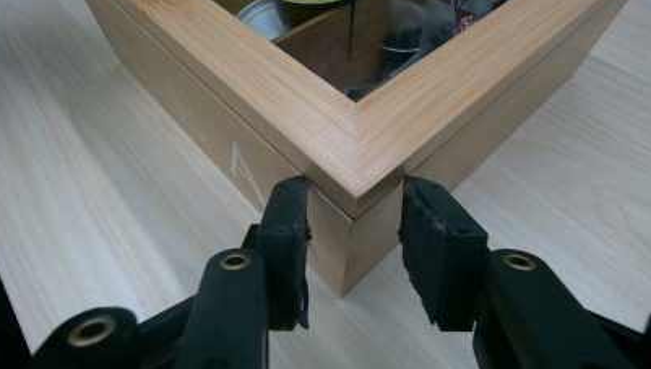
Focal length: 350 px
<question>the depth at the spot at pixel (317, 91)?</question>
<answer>Around 3.7 inches.</answer>
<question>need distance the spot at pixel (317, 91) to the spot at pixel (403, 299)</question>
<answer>Roughly 4.2 inches.</answer>
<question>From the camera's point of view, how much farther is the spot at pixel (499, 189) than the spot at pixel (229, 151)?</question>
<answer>By about 1.3 inches.</answer>
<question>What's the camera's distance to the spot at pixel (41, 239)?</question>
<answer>Close to 6.9 inches.</answer>
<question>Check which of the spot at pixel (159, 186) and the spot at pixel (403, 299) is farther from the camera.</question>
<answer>That would be the spot at pixel (159, 186).</answer>
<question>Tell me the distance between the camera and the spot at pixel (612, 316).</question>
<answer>Approximately 6.1 inches.</answer>
